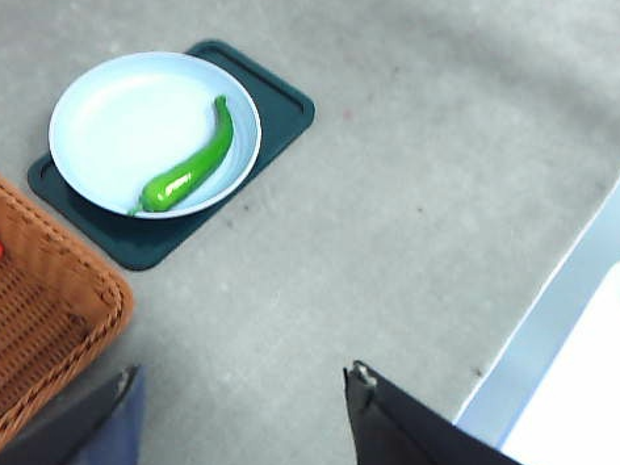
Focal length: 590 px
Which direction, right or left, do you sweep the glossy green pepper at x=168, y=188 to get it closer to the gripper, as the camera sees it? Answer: right
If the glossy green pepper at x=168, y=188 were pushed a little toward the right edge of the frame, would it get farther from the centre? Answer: no
